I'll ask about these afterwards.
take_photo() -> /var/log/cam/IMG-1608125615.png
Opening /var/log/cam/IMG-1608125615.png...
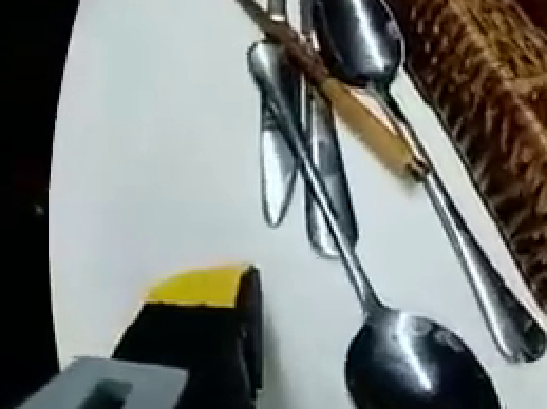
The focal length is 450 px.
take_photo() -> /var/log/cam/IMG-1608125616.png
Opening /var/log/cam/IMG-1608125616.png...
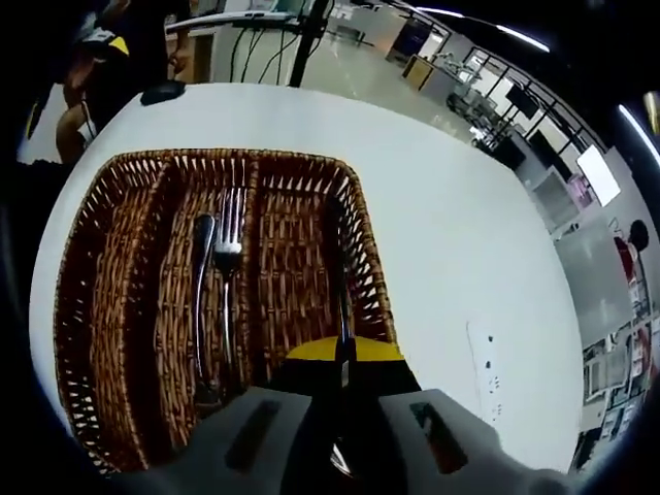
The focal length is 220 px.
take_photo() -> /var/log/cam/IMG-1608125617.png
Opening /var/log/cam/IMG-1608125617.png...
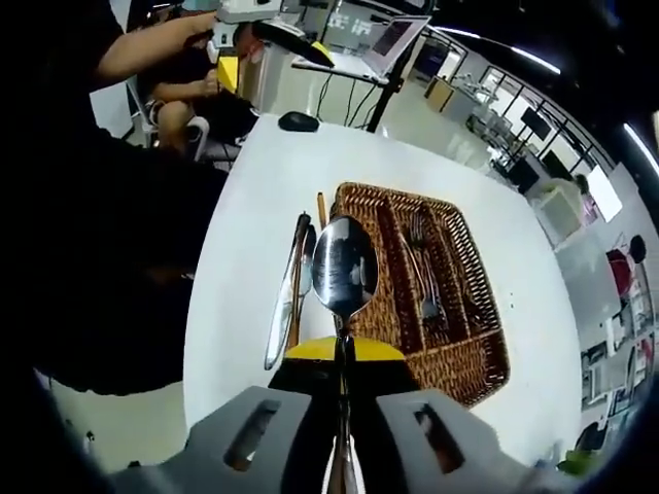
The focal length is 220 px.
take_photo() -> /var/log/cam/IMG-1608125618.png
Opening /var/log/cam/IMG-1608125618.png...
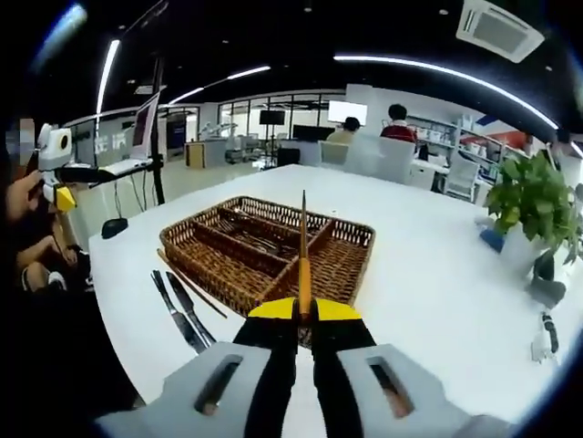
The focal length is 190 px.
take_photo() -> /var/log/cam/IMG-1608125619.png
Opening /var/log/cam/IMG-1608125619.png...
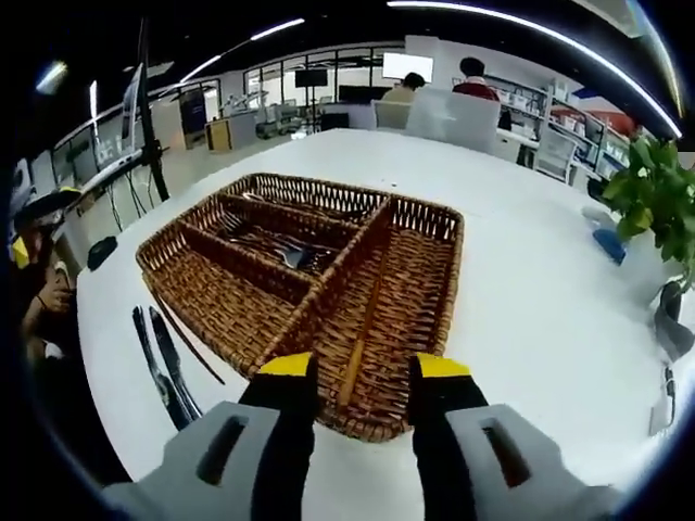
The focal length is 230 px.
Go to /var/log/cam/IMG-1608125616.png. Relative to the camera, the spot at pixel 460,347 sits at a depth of 18.2 centimetres.
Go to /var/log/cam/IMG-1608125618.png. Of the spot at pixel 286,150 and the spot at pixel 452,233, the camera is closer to the spot at pixel 452,233.
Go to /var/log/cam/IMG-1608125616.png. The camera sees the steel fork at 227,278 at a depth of 14.4 centimetres.
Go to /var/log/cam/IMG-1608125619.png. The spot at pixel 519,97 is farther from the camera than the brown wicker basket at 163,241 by 256.2 centimetres.
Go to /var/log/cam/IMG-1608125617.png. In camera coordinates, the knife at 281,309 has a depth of 24.7 centimetres.
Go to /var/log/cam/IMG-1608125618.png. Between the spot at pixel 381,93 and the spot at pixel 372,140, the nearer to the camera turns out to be the spot at pixel 372,140.
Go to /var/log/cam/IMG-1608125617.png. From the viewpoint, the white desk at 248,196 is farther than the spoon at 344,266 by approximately 18.9 centimetres.
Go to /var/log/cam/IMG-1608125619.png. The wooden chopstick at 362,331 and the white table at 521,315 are 17.5 centimetres apart.
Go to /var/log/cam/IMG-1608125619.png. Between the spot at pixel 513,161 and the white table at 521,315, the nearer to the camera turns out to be the white table at 521,315.
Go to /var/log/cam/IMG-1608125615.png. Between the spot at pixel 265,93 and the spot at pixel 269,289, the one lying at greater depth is the spot at pixel 265,93.
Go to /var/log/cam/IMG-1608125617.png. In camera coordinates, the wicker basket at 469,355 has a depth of 26.7 centimetres.
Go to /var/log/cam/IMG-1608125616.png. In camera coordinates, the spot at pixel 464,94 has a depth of 361.3 centimetres.
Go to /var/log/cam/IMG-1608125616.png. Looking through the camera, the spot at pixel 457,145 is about 46.7 centimetres away.
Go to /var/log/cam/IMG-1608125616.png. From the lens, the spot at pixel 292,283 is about 16.3 centimetres away.
